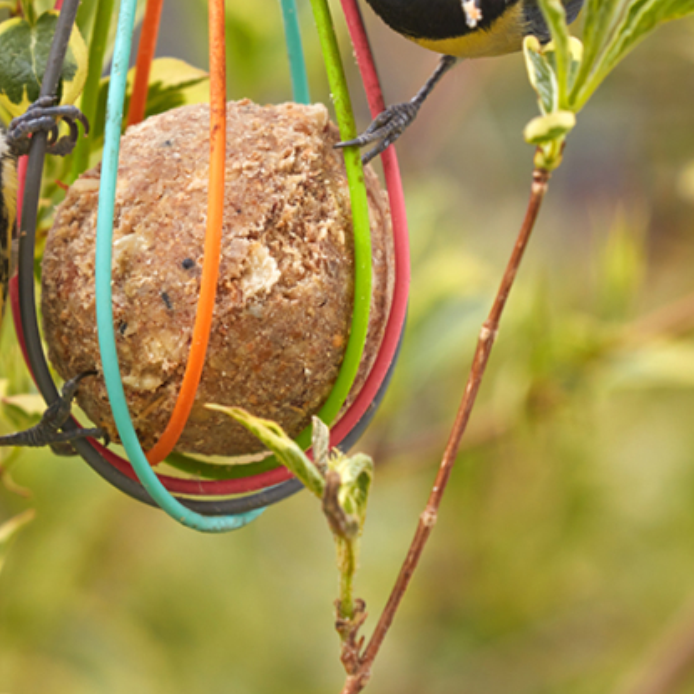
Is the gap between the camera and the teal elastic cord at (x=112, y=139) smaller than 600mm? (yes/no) Yes.
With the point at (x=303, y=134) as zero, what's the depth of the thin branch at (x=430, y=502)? -64mm.
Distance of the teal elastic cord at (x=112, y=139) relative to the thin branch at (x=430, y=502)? 85mm.
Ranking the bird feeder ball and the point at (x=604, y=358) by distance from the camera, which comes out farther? The point at (x=604, y=358).
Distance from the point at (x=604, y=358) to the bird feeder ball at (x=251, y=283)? 210mm.
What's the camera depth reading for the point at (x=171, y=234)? 421mm.
